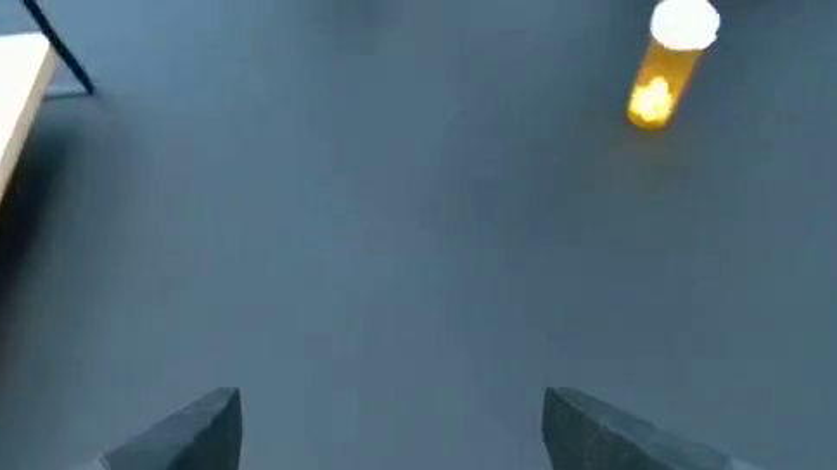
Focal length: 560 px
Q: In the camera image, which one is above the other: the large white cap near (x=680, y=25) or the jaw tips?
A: the large white cap near (x=680, y=25)
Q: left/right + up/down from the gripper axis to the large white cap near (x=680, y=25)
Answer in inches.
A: 6.1 inches to the right, 3.8 inches up
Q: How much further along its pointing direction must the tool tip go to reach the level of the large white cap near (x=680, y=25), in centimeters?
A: 20.4 centimeters
